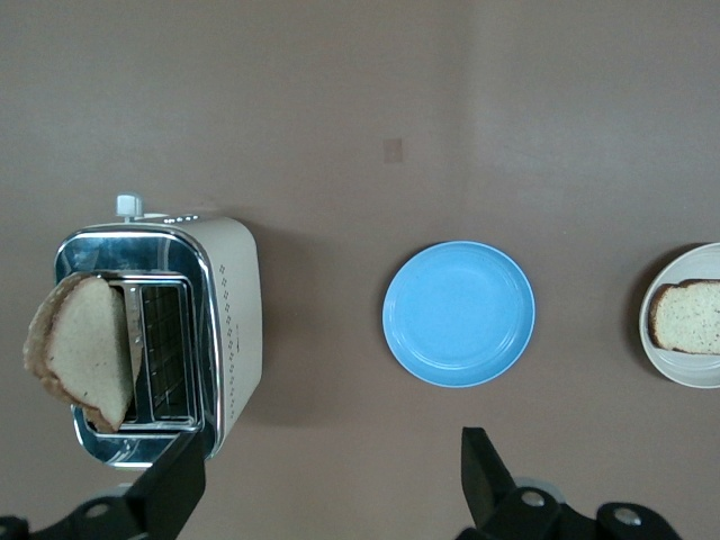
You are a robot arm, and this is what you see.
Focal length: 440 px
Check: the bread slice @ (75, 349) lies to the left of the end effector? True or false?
True
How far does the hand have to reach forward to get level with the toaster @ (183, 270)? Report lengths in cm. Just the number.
24.0
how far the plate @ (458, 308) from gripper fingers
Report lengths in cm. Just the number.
44.1
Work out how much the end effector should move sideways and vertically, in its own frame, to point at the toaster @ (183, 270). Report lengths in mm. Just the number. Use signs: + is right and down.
(-155, -45)
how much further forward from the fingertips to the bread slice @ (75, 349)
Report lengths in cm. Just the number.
19.9
